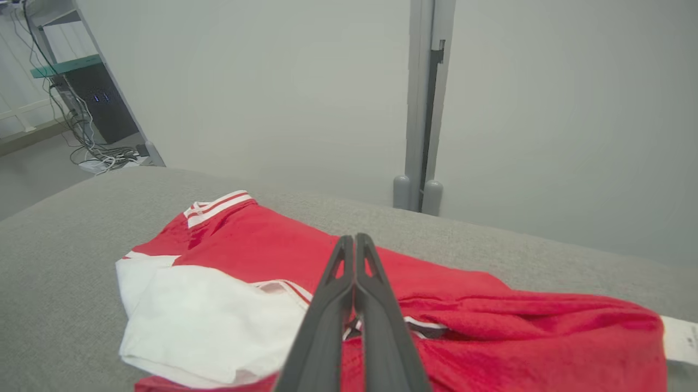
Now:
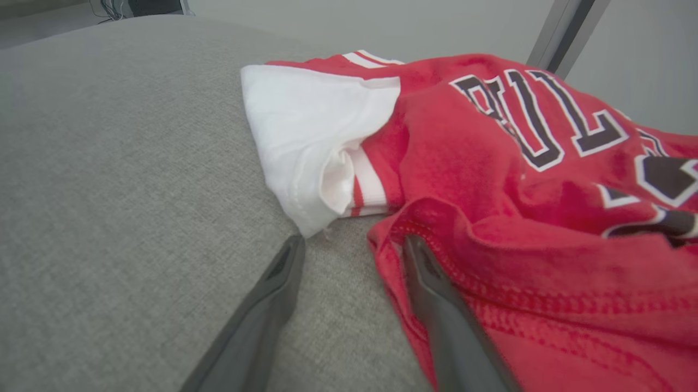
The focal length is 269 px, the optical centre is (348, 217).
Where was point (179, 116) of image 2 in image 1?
[101, 291]
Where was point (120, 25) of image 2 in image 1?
[77, 193]
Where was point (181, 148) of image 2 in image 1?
[98, 319]
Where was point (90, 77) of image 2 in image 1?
[48, 261]
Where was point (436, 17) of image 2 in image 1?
[333, 128]
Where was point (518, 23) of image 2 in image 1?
[390, 124]
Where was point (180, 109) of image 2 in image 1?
[103, 285]
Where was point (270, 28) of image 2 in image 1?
[215, 147]
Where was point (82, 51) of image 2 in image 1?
[45, 232]
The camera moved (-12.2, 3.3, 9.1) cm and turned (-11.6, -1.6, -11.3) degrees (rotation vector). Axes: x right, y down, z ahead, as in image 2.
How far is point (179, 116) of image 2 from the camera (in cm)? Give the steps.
In image 1: (101, 291)
Lens distortion: too large to triangulate
Estimated depth ~ 15.6 cm
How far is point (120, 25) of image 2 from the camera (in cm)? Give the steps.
In image 1: (77, 193)
Lens distortion: too large to triangulate
Estimated depth ~ 32.7 cm
